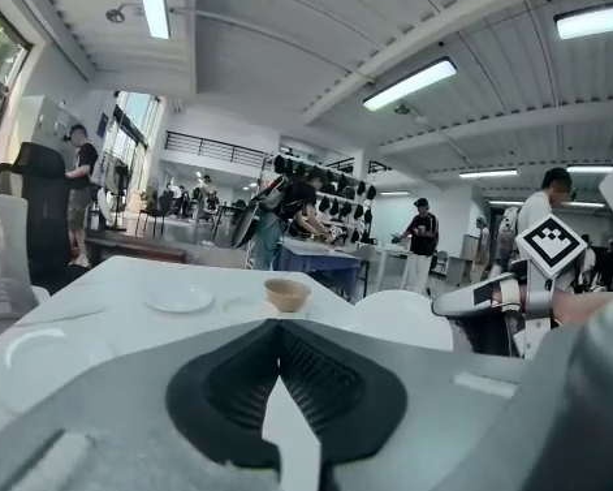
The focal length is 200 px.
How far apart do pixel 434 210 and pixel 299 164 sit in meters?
4.54

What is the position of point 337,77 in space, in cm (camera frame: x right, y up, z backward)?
(49.1, 218.4, -207.9)

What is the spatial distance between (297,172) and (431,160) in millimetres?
3553

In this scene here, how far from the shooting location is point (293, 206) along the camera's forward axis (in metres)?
1.68

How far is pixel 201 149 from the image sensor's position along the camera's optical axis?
3908mm

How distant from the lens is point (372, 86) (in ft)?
6.97

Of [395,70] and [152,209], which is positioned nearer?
[395,70]

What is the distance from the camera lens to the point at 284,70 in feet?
6.61

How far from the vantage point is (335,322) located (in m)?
0.44

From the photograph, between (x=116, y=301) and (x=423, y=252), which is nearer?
(x=116, y=301)

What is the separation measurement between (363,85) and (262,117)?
172.3 cm

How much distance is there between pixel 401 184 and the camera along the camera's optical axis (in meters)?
4.88

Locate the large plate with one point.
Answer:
[404,319]

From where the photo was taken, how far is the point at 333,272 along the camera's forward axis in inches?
91.41

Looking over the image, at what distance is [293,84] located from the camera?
2.30m

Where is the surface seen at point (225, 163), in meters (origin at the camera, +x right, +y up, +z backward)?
(-1.919, 1.977, -4.217)

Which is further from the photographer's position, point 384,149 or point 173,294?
point 384,149

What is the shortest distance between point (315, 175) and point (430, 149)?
275.9 centimetres
